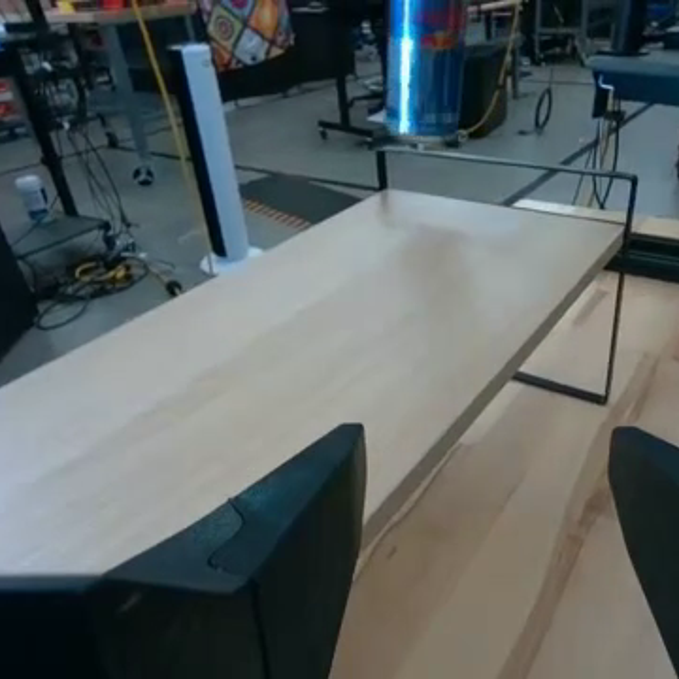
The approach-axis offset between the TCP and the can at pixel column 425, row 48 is 31 cm.
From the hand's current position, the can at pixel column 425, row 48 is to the left.
